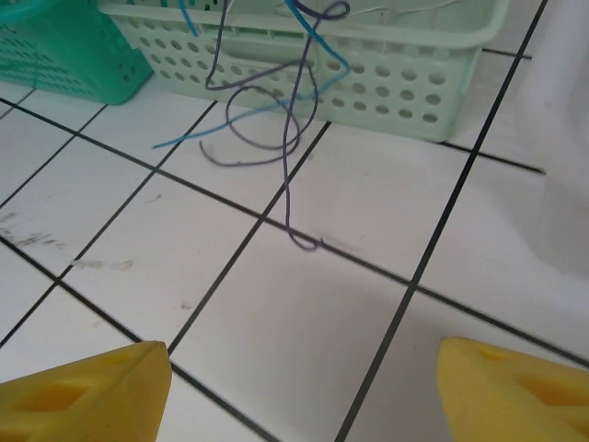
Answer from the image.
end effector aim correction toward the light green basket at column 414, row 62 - 2.4 inches to the right, 2.5 inches up
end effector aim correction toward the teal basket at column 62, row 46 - 6.4 inches to the left, 2.8 inches up
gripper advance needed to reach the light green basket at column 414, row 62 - 5.4 inches
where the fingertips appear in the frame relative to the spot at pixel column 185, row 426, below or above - above
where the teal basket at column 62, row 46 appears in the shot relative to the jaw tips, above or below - above
